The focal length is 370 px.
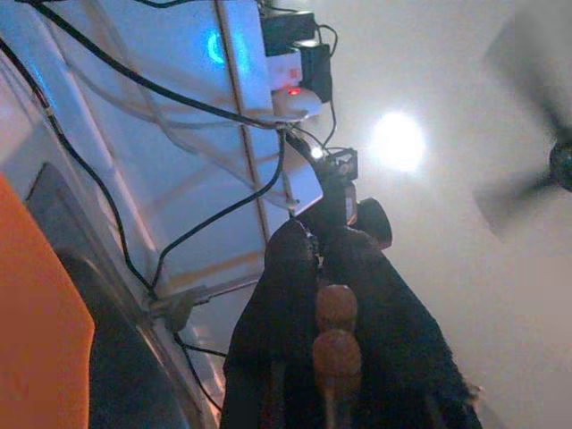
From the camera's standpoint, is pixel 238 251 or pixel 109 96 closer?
pixel 109 96

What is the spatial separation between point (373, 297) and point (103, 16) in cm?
36.4

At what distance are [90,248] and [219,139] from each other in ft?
0.60

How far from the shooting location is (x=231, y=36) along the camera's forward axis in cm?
36.1

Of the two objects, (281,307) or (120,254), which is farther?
(120,254)

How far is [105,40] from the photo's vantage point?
1.089 feet

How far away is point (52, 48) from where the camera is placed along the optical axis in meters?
0.33

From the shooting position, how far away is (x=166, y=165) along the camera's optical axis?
435 millimetres

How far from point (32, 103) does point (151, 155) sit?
0.12 metres

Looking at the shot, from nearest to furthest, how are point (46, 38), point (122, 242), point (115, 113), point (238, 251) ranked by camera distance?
point (46, 38)
point (115, 113)
point (122, 242)
point (238, 251)

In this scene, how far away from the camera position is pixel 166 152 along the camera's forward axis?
425mm

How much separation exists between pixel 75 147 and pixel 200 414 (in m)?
0.49

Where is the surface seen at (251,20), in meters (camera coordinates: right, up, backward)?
(-0.035, 0.193, -0.359)

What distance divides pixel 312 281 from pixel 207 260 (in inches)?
19.30

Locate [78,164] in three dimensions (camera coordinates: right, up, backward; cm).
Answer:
(-22.6, 5.5, -39.1)

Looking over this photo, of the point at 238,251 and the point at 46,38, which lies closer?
the point at 46,38

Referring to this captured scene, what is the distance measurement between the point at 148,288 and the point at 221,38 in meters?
0.34

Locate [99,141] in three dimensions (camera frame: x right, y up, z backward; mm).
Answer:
(-204, 80, -394)

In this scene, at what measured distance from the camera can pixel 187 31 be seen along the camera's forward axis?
13.66 inches

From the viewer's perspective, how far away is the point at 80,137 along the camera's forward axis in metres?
0.38

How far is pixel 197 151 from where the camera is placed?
1.414 ft

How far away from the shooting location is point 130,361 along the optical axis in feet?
1.54

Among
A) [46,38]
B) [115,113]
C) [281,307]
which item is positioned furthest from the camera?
[115,113]
